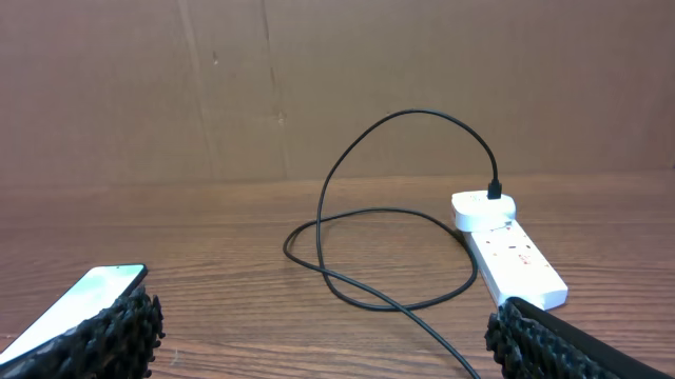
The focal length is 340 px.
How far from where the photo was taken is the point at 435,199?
532 millimetres

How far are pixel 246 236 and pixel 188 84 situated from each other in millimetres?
313

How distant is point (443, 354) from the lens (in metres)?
0.29

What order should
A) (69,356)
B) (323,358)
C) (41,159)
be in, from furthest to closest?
1. (41,159)
2. (323,358)
3. (69,356)

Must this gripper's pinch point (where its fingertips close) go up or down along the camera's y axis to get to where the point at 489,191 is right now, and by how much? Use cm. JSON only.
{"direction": "up", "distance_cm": 3.1}

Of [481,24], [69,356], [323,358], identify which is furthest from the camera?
[481,24]

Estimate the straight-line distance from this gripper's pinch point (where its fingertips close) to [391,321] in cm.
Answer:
25.1

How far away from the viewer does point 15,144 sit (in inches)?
27.78

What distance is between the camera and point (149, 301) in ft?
0.29

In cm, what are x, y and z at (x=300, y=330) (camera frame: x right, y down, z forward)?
(-3.2, 13.4, 32.2)

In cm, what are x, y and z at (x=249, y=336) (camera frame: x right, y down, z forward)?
(-8.0, 14.0, 32.1)

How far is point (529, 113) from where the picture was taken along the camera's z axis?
55.6cm

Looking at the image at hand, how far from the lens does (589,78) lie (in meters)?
0.52

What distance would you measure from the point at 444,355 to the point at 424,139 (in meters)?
0.39

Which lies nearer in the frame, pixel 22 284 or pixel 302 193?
pixel 22 284

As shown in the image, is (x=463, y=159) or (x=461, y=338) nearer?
(x=461, y=338)

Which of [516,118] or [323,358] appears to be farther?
[516,118]

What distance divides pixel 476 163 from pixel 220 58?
477 mm

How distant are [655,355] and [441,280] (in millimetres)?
173

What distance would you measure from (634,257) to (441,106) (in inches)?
12.87

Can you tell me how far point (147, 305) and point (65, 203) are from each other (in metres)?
0.73

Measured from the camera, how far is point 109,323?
74 mm

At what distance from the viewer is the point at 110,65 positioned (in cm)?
61.0

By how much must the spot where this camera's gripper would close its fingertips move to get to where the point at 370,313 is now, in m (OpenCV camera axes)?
(0.036, 0.088, 0.239)

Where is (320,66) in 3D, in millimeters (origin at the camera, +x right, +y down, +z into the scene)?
(-24, -201, 567)

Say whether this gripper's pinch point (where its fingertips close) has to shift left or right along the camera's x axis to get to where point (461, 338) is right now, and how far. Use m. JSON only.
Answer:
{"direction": "right", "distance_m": 0.111}

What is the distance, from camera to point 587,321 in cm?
30.1
